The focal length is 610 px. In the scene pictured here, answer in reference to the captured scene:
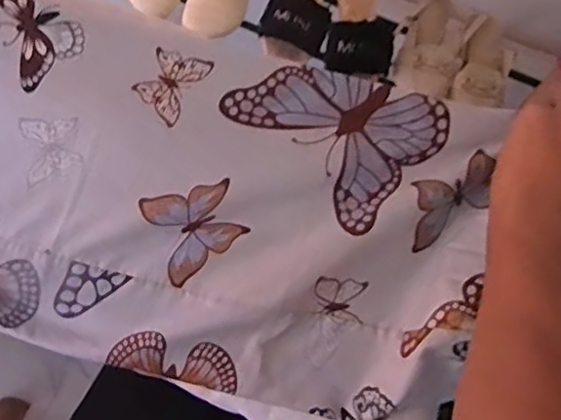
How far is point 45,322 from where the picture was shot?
0.54 m

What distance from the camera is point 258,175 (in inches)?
23.27

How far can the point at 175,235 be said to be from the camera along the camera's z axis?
0.58m

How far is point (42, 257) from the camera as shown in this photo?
1.790 ft

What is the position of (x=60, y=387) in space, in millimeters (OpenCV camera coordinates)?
(-393, 319, 1040)

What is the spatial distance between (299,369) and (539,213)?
0.794 feet

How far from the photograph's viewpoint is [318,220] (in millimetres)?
597

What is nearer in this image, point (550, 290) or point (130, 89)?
point (550, 290)

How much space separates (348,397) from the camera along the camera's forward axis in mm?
589

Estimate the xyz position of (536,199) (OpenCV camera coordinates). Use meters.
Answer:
(0.180, -0.009, 0.502)

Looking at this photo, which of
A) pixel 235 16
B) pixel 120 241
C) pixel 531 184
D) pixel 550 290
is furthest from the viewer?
pixel 235 16

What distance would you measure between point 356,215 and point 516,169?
138 mm

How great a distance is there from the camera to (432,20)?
3.799 feet

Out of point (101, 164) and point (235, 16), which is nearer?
point (101, 164)

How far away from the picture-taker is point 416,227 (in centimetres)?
61.5

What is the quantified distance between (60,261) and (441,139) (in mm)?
374

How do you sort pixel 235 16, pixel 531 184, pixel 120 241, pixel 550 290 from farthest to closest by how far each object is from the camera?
1. pixel 235 16
2. pixel 120 241
3. pixel 531 184
4. pixel 550 290

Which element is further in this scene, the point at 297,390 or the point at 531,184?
the point at 297,390

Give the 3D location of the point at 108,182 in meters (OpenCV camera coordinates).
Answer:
(-0.165, -0.026, 0.563)

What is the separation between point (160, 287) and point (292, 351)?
0.14 m

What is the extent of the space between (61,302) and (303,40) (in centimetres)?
70.2

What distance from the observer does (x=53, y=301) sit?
54.5 centimetres

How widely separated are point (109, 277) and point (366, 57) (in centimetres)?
66.6
